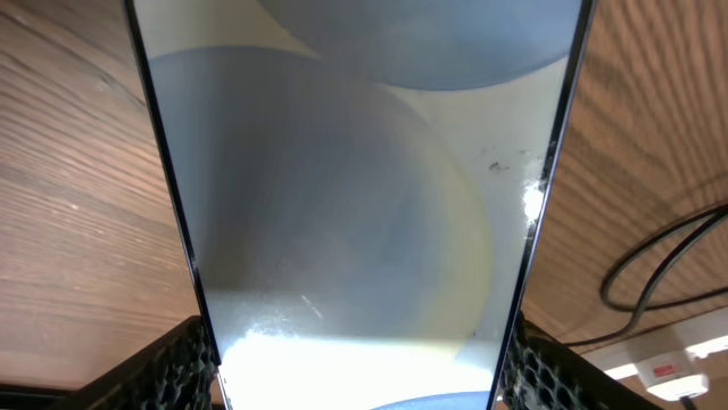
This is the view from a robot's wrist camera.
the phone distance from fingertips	2 inches
